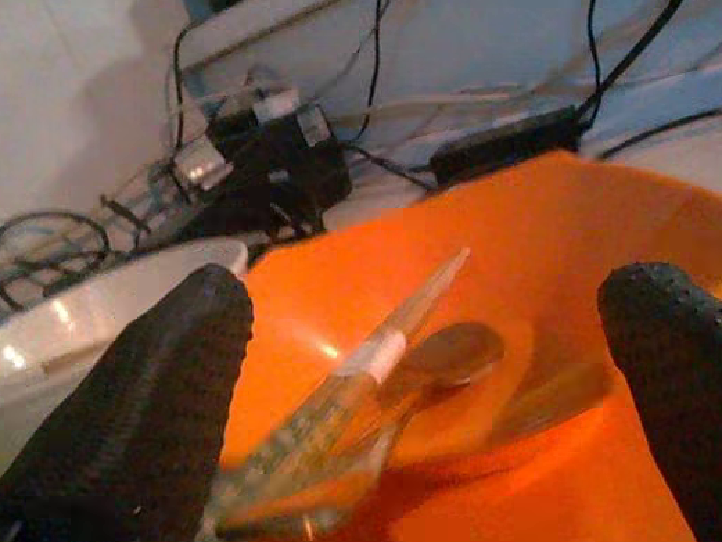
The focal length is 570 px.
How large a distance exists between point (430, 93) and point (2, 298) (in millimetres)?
458

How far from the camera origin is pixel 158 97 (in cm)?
71.5

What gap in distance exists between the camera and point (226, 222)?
1.499 feet

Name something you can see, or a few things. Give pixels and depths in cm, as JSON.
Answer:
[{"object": "spoon", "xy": [444, 356], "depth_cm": 22.9}, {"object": "orange bowl", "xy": [520, 322], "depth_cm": 23.5}]

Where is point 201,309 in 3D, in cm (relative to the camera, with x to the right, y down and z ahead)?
(-2.4, 0.6, 8.5)

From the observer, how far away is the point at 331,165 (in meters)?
0.601

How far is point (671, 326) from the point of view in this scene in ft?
0.255

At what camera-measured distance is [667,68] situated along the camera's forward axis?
432 millimetres

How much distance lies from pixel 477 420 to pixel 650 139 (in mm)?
340

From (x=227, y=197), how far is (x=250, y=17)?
267 millimetres

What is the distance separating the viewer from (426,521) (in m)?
0.170

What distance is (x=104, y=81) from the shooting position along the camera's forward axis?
2.181 feet

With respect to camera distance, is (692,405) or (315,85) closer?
(692,405)

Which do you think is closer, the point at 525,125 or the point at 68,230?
the point at 525,125

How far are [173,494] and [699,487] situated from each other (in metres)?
0.068

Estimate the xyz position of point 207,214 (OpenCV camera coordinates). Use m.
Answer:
(-0.120, -0.045, 0.445)

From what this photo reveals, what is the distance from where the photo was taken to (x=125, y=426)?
0.063 metres
